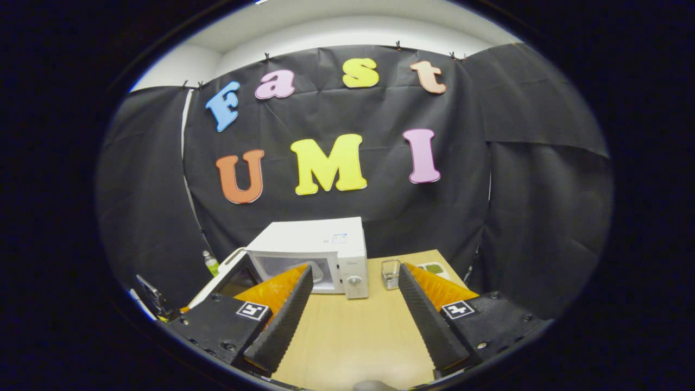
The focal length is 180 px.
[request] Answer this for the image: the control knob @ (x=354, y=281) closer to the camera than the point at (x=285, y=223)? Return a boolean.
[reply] true
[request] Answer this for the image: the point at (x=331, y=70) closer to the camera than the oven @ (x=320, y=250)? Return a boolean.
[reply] false
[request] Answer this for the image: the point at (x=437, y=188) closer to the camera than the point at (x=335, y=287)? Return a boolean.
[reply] false
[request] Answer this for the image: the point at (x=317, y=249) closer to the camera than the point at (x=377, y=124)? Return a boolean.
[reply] true
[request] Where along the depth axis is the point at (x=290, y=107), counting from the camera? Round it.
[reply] 73 cm
